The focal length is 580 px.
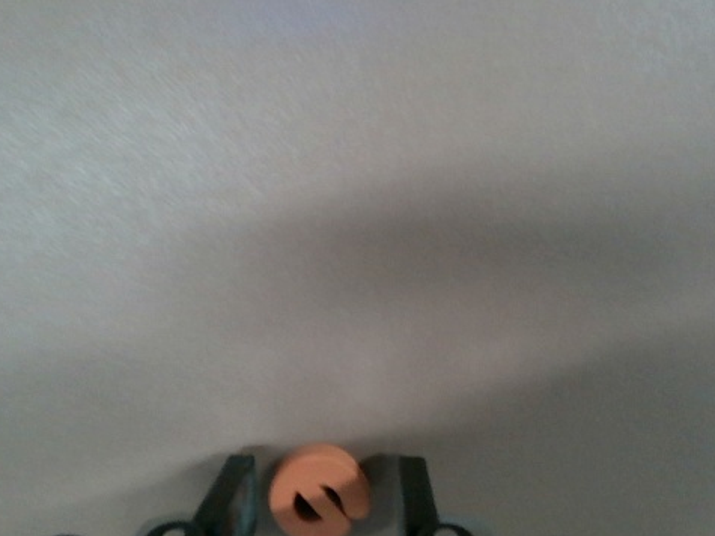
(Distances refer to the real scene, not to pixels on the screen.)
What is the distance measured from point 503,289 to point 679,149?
0.059 metres

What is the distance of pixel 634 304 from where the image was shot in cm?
15.7

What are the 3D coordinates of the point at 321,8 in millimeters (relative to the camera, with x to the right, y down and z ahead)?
(-9, -66, 148)

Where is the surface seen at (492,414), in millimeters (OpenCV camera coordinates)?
(38, 41, 161)

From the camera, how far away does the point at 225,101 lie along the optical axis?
151 millimetres

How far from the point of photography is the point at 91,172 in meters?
0.153

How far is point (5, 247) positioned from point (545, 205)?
0.144 m

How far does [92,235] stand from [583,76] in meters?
0.135

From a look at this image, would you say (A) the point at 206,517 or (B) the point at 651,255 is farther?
(B) the point at 651,255

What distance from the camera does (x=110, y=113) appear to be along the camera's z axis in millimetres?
151

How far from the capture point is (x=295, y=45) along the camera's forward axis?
0.150m

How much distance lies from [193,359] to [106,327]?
0.025 meters

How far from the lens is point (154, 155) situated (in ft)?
0.500

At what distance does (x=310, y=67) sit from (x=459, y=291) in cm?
7.0

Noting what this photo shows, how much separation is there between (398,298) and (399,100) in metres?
0.052

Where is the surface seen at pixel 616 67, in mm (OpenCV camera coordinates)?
(67, -52, 150)

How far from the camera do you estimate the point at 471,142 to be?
0.152 m

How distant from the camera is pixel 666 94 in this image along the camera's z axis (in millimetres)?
151

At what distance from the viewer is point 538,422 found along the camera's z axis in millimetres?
161

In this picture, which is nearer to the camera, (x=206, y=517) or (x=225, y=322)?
(x=206, y=517)

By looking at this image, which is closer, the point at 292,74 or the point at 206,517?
the point at 206,517
